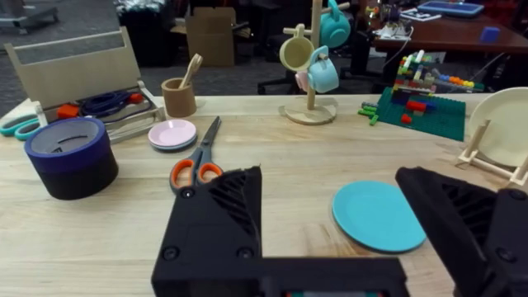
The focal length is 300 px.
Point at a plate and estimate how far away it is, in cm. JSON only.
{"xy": [503, 108], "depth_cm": 43.2}
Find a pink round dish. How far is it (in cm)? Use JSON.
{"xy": [173, 132], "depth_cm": 52.7}
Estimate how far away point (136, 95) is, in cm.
55.0
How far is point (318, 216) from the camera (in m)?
0.384
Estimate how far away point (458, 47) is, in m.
1.303
